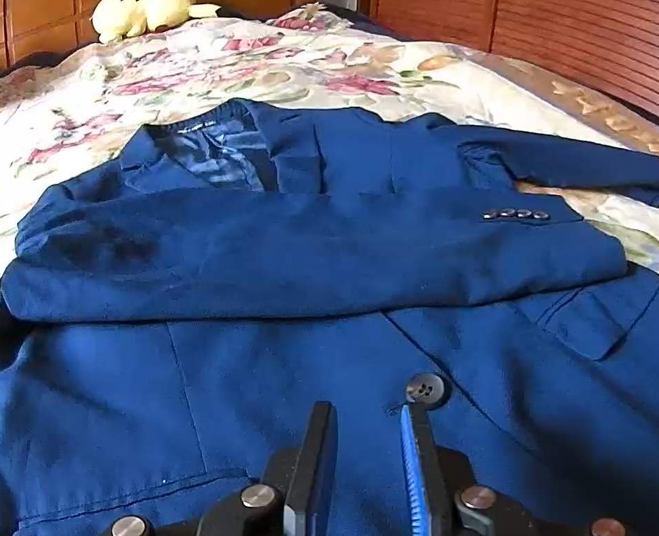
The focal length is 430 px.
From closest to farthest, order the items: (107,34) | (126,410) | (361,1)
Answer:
(126,410) → (107,34) → (361,1)

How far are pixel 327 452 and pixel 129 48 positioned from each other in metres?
1.48

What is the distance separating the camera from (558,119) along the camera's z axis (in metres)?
0.56

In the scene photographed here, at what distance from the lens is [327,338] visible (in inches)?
9.16

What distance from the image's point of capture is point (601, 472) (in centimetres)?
13.9

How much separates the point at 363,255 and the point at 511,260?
102 mm

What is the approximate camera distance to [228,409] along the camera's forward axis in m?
0.19

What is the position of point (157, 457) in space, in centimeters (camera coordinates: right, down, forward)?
(-8.0, 8.3, 17.0)

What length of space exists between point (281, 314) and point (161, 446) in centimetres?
10.2

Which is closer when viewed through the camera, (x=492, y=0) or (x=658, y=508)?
(x=658, y=508)

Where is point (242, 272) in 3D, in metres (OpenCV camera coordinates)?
(-0.056, 0.002, 0.274)

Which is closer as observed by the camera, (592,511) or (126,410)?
(592,511)

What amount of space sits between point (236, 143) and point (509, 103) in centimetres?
43.4

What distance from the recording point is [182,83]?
81.1 cm

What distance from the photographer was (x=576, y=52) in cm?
76.4

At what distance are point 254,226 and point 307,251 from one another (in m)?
0.06

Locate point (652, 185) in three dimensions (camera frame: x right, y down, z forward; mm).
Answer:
(369, -108, 388)

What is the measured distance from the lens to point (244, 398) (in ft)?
0.66

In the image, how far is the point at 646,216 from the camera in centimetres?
37.4

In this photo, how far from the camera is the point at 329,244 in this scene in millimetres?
297

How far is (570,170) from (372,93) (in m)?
0.38

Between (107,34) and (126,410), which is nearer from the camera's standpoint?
(126,410)

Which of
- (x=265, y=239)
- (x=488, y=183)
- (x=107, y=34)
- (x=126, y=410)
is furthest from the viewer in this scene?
(x=107, y=34)
